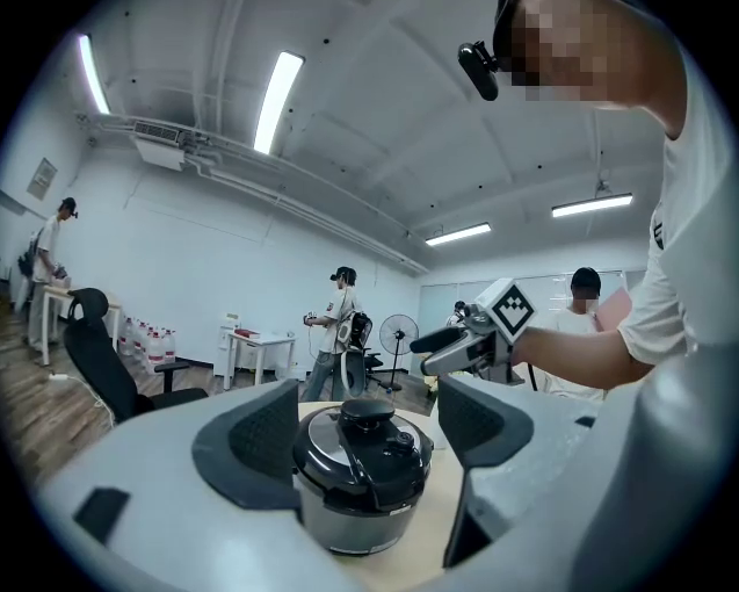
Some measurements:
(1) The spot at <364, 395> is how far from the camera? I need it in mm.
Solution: 2654 millimetres.
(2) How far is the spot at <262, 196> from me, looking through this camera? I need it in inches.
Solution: 89.9 inches.
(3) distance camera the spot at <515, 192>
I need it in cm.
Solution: 211.6 centimetres.
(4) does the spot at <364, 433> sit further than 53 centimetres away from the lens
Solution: Nope.
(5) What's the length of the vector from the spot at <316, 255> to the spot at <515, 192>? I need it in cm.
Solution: 375.3 centimetres.
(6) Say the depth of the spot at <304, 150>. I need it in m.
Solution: 2.434 metres.
